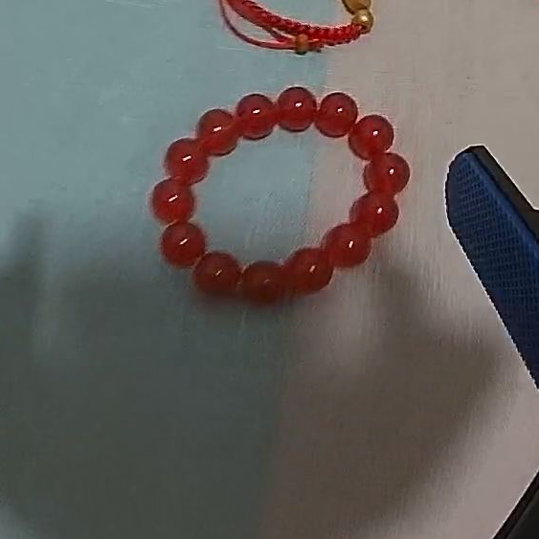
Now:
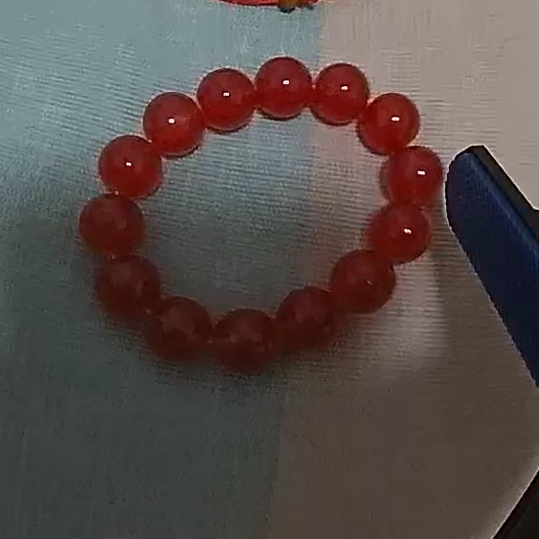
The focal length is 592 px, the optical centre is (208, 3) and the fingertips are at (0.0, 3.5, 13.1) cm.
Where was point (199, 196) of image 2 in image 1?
[234, 182]
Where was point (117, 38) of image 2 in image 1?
[177, 69]
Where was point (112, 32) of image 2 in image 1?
[173, 63]
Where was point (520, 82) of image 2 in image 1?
[475, 111]
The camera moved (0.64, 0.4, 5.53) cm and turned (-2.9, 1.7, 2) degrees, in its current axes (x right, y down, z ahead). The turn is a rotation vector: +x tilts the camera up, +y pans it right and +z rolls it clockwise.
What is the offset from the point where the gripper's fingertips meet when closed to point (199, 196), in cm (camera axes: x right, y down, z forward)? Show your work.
Same point in image 1: (234, 182)
Lens distortion: small
Corrected for the turn = (234, 182) rotated by (2.9, -1.7, -2) degrees = (222, 149)
Parallax in y = 149 - 196 = -47 px
Pixels from centre = 149 - 3 = 146 px
Depth = (focal length * move down - pixels from centre * move ahead) / parallax = (592 * 0.4 - 146 * 5.53) / (-47) = (236.8 - 807.38) / (-47) = -570.58 / (-47) = 12.1 cm
Right of the camera ~ -0.2 cm
Down from the camera ~ 4.1 cm
From the fingertips = (right, down, depth) - fingertips = (-0.2, 4.1, 12.1) - (0.0, 3.5, 13.1) = (-0.2, 0.6, -1.0) cm
Between the fingers? yes
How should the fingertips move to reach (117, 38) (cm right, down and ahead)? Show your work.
Same point in image 1: (177, 69)
Lens distortion: small
Corrected for the turn = (177, 69) rotated by (2.9, -1.7, -2) degrees = (161, 40)
Parallax in x = 161 - 117 = 44 px
Pixels from centre = 161 - 208 = -47 px
Depth = (focal length * move right - pixels from centre * move ahead) / parallax = (592 * 0.64 - (-47) * 5.53) / 44 = (378.88 - (-259.91)) / 44 = 638.79 / 44 = 14.5 cm
Right of the camera = (x - centre x) * depth / focal length = (117 - 208) * 14.5 / 592 = -2.2 cm
Down from the camera = (y - centre y) * depth / focal length = (38 - 3) * 14.5 / 592 = 0.9 cm
From the fingertips = (right, down, depth) - fingertips = (-2.2, 0.9, 14.5) - (0.0, 3.5, 13.1) = (-2.2, -2.6, 1.4) cm
Between the fingers? no
